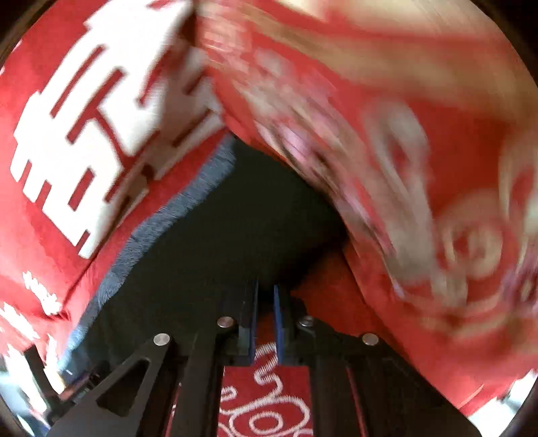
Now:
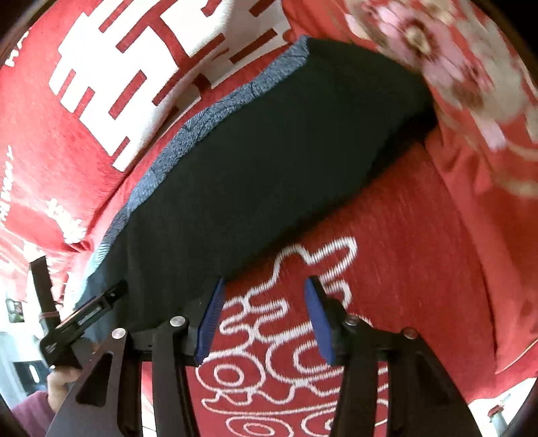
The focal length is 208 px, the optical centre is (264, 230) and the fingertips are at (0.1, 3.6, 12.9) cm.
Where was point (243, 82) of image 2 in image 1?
[181, 186]
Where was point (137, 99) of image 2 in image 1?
[90, 195]
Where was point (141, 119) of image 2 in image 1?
[96, 215]
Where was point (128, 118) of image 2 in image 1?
[85, 212]
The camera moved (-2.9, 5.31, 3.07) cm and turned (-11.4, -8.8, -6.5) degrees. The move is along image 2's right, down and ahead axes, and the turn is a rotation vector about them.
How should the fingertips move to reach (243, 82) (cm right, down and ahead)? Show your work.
Match in image 1: (181, 186)
Lens distortion: too large to triangulate
Estimated depth ≈ 19.5 cm
Right of the camera ≈ -2.5 cm
Down from the camera ≈ -17.1 cm
Offset = (right, down, depth) − fingertips = (-2.5, -17.1, 19.5) − (0.1, 3.6, 12.9) = (-2.6, -20.7, 6.6) cm
If I closed now, would that point be between the fingertips? no
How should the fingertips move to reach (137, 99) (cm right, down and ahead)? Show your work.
Match in image 1: (90, 195)
Lens distortion: too large to triangulate
Estimated depth ≈ 18.2 cm
Right of the camera ≈ -15.8 cm
Down from the camera ≈ -16.2 cm
Offset = (right, down, depth) − fingertips = (-15.8, -16.2, 18.2) − (0.1, 3.6, 12.9) = (-15.9, -19.8, 5.3) cm
If I closed now, would that point be between the fingertips? no
